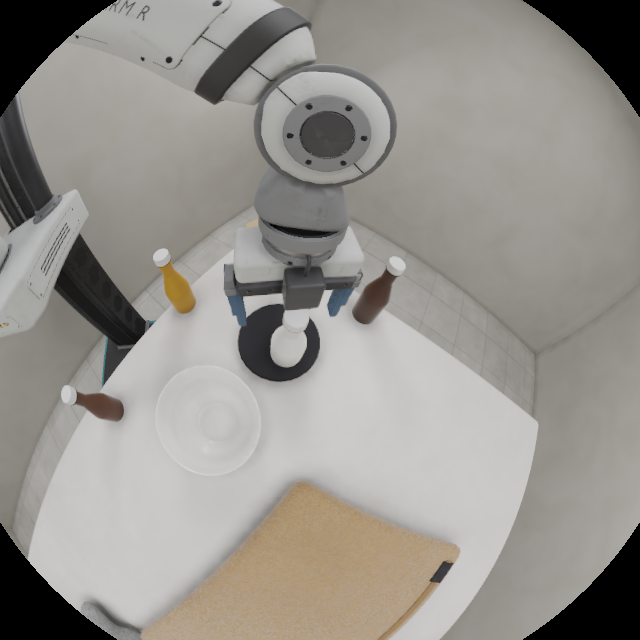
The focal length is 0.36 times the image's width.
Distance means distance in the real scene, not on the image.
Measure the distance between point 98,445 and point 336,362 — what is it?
58.8 cm

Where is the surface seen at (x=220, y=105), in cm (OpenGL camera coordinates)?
(-57.3, 123.5, -80.6)

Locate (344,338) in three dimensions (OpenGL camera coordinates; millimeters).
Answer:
(55, -42, -512)

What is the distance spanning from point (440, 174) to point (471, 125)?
443mm

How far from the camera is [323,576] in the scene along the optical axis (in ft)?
0.708

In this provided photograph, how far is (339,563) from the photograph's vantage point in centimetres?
23.4

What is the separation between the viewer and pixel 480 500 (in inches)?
14.01

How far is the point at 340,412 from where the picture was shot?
431 mm

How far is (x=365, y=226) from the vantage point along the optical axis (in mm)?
1883

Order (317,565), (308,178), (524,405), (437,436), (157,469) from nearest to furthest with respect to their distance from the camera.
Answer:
(308,178) → (317,565) → (157,469) → (437,436) → (524,405)

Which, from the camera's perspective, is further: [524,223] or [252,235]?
[524,223]

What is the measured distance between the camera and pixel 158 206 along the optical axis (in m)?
0.964

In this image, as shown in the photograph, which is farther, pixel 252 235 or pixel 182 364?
pixel 182 364

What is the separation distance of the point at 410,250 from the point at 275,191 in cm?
195.4

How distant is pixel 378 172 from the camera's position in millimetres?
1437

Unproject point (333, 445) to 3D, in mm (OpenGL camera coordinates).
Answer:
(26, -243, -396)

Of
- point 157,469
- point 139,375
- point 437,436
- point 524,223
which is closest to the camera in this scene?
point 157,469

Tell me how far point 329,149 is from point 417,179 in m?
1.695

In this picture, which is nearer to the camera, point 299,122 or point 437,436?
point 299,122

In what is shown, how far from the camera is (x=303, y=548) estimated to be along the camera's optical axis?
0.804ft

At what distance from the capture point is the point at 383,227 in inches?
70.57

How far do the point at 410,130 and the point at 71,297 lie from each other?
1.955m

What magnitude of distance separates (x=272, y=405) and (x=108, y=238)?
1216 millimetres
